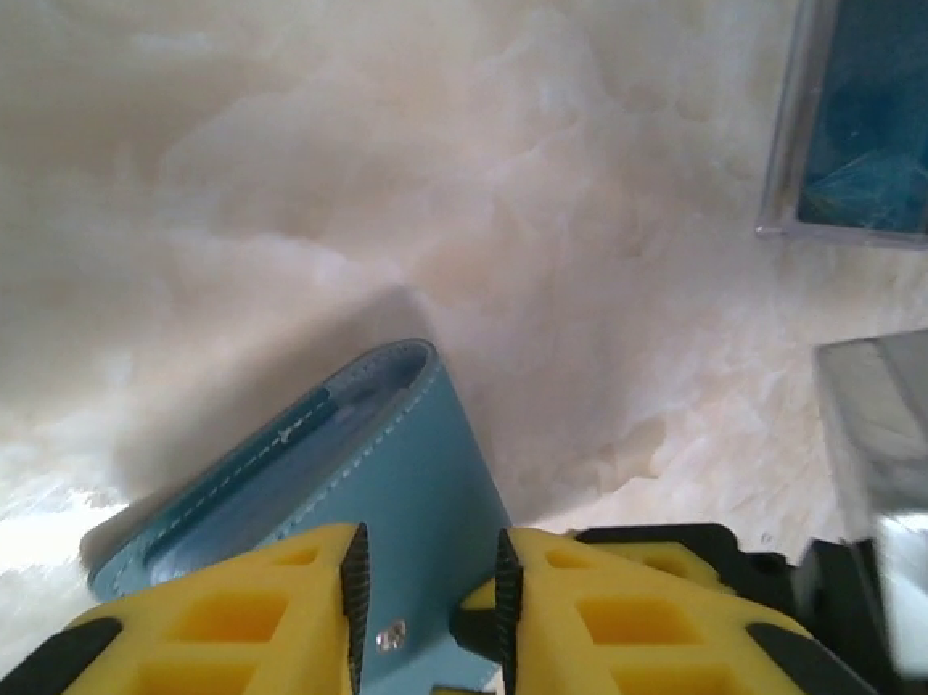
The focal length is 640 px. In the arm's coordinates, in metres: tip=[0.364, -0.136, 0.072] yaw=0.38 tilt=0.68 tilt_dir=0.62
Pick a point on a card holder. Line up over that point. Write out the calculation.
Card holder: pixel (391, 465)
Where the gripper would land: (301, 447)
Offset right in the picture ≈ 0.016 m
Offset up in the picture ≈ -0.006 m
Picture right, in the arm's axes = (cos(yaw), sin(yaw)) = (cos(0.38), sin(0.38)) = (0.929, 0.371)
Picture up, in the arm's axes = (-sin(yaw), cos(yaw)) = (-0.371, 0.929)
Move = offset right × picture right + offset up × picture up = 0.016 × (0.929, 0.371) + (-0.006) × (-0.371, 0.929) = (0.017, 0.000) m
Target = tip + move = (0.364, -0.136) + (0.017, 0.000) = (0.381, -0.136) m
Distance to move = √(0.017² + 0.000²) = 0.017 m
Lined up before the move (within 0.02 m)? 0.017 < 0.02, so yes
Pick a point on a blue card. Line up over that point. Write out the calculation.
Blue card: pixel (882, 95)
Where the gripper would land: (301, 447)
Offset right in the picture ≈ 0.215 m
Offset up in the picture ≈ 0.071 m
Picture right, in the arm's axes = (cos(yaw), sin(yaw)) = (cos(0.38), sin(0.38)) = (0.929, 0.371)
Picture up, in the arm's axes = (-sin(yaw), cos(yaw)) = (-0.371, 0.929)
Move = offset right × picture right + offset up × picture up = 0.215 × (0.929, 0.371) + 0.071 × (-0.371, 0.929) = (0.173, 0.146) m
Target = tip + move = (0.364, -0.136) + (0.173, 0.146) = (0.537, 0.010) m
Distance to move = √(0.173² + 0.146²) = 0.226 m
Lined up before the move (within 0.02 m)? 0.226 ≥ 0.02, so no
